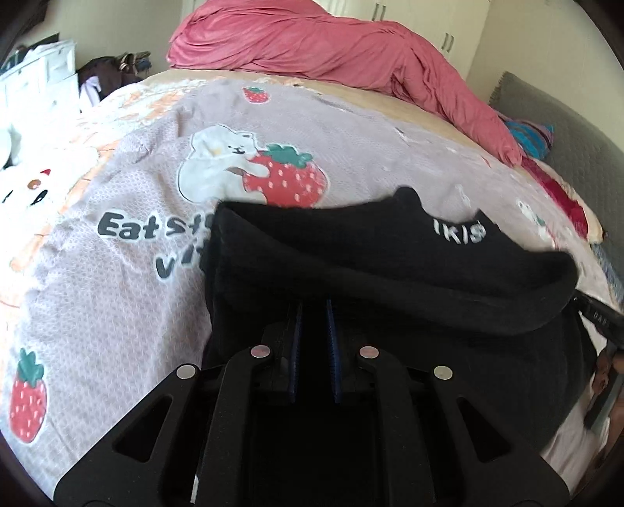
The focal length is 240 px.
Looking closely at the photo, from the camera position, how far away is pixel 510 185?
1.423 feet

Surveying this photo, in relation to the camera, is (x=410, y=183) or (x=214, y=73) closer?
(x=410, y=183)

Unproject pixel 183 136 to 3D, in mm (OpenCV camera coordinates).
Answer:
(-152, -133, 233)

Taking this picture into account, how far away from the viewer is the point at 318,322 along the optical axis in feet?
0.396

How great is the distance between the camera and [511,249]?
0.765 ft

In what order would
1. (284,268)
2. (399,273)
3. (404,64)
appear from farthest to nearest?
(404,64) → (399,273) → (284,268)

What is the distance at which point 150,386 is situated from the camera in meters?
0.084

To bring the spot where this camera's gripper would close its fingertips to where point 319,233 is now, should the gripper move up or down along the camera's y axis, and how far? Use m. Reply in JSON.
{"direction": "up", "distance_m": 0.044}

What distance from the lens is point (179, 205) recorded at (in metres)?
0.164

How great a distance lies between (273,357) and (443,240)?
201 mm

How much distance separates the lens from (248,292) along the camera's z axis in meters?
0.113

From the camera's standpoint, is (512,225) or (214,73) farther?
(214,73)

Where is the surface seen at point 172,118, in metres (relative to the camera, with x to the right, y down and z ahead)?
(-0.183, -0.171, 0.243)

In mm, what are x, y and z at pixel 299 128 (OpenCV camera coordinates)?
(-17, -169, 310)

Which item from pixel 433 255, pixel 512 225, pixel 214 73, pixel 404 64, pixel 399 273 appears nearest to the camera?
pixel 399 273

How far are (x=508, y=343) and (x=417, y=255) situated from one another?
127mm

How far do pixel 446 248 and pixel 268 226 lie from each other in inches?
6.63

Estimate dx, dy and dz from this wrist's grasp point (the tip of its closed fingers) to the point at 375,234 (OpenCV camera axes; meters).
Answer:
(0.050, -0.046, 0.051)

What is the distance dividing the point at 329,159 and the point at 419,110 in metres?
0.864

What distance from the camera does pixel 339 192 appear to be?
0.232m

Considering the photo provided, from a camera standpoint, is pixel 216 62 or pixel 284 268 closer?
pixel 284 268

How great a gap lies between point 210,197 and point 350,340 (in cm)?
15.1

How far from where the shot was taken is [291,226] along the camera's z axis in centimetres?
14.7

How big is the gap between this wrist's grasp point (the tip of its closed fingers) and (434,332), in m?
0.090

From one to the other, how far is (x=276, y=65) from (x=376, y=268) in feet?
2.935

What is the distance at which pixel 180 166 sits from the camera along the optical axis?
19.3 cm

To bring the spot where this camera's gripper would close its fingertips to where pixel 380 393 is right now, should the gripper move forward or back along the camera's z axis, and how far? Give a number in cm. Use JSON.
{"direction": "back", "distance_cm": 7.4}
